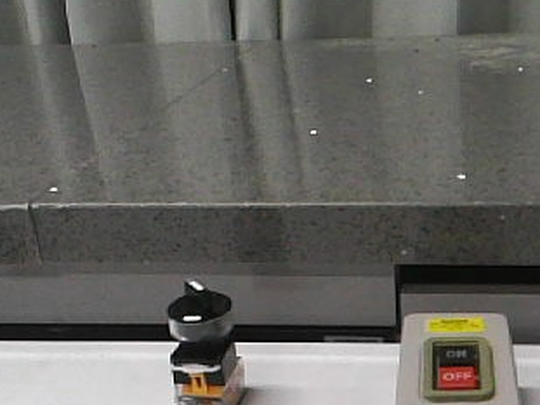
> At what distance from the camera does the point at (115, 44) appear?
1.131 metres
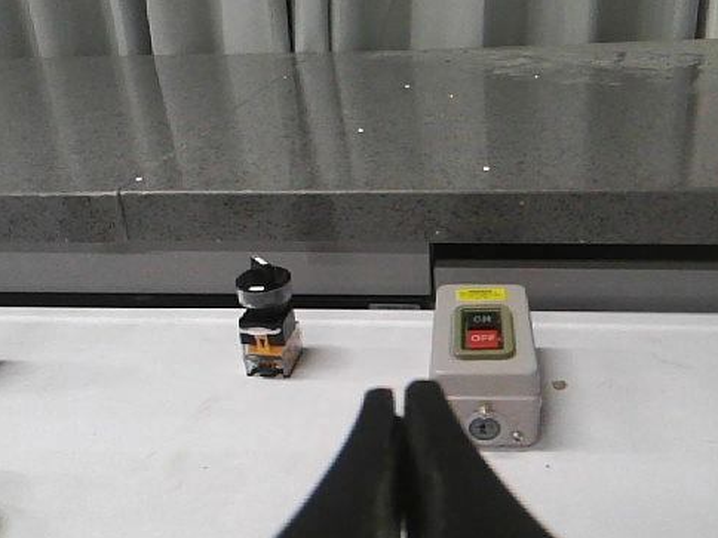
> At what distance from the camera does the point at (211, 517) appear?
0.370 metres
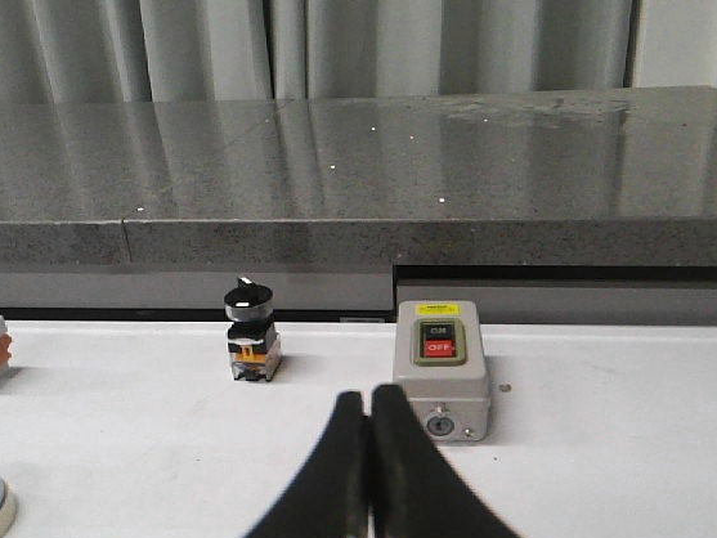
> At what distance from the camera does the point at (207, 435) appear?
0.416 metres
